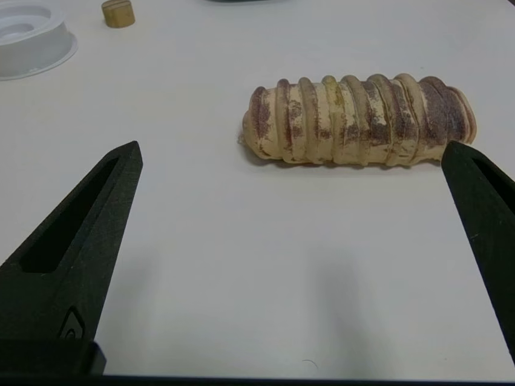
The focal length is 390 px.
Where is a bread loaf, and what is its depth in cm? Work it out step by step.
Position in the image: (378, 120)
Edge pixels: (358, 79), (360, 164)
Apparent size = √((360 − 358)² + (164 − 79)²) = 85 px
Physical size ≈ 5.6 cm
Distance = focal length × physical size / apparent size = 390 × 5.6 / 85 = 25.7 cm
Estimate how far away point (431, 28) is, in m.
0.419
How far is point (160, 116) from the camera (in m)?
0.310
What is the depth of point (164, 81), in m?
0.348
